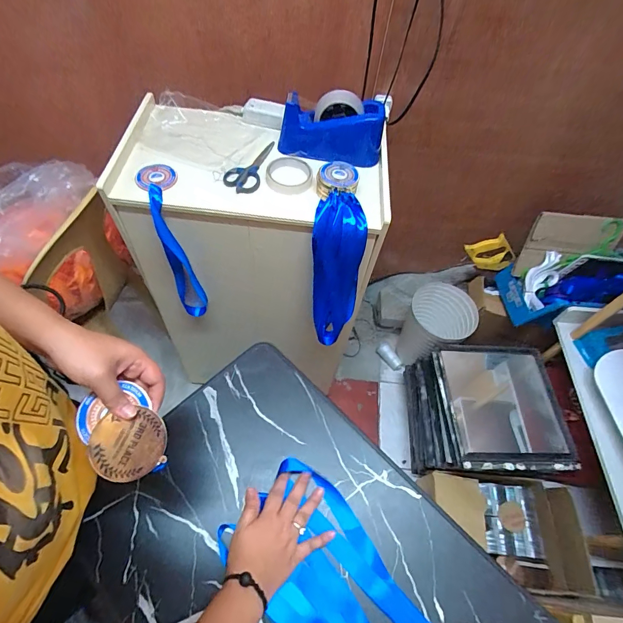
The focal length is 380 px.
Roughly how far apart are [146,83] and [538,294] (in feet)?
4.34

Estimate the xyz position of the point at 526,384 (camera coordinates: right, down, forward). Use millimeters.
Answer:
(690, 235, 1207)

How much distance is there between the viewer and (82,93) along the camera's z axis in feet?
3.64

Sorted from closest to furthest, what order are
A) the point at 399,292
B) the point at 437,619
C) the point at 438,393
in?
1. the point at 437,619
2. the point at 438,393
3. the point at 399,292

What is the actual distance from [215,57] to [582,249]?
119.5 cm

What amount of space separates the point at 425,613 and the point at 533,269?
101.6 cm

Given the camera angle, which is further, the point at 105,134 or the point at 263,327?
the point at 105,134

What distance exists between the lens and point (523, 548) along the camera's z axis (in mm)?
1060

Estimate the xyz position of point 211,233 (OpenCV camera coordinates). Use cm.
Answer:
(-21.3, -16.5, 79.6)

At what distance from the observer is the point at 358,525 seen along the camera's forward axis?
0.54 meters

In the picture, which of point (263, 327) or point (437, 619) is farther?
point (263, 327)

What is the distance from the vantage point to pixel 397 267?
5.009 feet

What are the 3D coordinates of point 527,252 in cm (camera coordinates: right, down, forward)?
(67.9, -18.6, 118.0)

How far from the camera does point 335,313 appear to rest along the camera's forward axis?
2.817ft

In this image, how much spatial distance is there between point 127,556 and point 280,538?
211 millimetres

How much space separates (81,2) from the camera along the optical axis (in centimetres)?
90.5

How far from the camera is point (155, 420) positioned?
1.338 feet

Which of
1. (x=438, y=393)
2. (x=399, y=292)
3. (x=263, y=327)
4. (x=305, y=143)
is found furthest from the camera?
(x=399, y=292)

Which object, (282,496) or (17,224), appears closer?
(282,496)

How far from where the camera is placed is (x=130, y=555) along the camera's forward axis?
20.03 inches

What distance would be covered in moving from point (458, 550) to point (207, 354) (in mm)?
788

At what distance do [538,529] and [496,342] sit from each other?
0.55 meters

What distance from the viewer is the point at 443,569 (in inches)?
20.47
